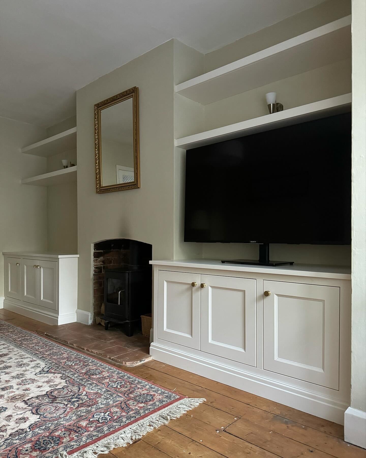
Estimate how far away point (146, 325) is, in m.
3.46
